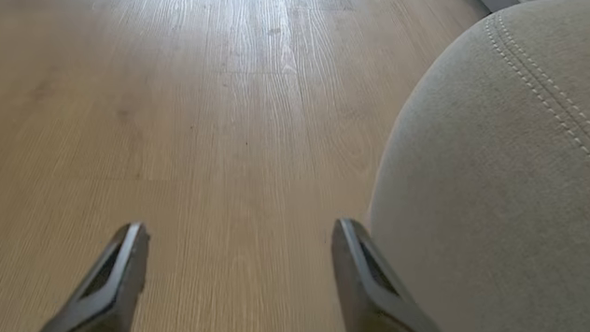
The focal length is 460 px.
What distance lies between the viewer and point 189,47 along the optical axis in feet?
2.975

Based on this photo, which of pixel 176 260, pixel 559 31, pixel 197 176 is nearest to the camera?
pixel 559 31

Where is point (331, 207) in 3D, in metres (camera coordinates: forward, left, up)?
(0.625, -0.047, -0.055)

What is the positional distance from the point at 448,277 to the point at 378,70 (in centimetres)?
66.0

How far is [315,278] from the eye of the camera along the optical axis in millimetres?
542

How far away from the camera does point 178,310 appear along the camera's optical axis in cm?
49.3

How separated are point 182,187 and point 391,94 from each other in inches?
16.32

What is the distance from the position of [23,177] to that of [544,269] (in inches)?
24.71

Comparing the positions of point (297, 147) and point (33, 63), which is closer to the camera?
point (297, 147)

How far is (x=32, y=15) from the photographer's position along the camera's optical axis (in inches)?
37.83

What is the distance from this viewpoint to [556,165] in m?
0.229

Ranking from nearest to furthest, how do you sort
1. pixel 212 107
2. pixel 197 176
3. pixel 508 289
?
pixel 508 289 → pixel 197 176 → pixel 212 107

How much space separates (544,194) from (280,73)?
0.674 meters

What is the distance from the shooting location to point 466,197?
27.8cm

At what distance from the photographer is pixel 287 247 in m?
0.571

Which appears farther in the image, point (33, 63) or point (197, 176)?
point (33, 63)

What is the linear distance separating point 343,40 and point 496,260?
2.583 feet

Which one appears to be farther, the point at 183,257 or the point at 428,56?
the point at 428,56

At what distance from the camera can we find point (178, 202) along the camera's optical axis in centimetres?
60.6

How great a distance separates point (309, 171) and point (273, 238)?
0.134 metres

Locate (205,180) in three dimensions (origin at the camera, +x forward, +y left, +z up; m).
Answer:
(0.638, 0.125, -0.021)

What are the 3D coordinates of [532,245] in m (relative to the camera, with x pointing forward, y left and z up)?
(0.228, -0.108, -0.037)

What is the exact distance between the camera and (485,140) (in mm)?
271
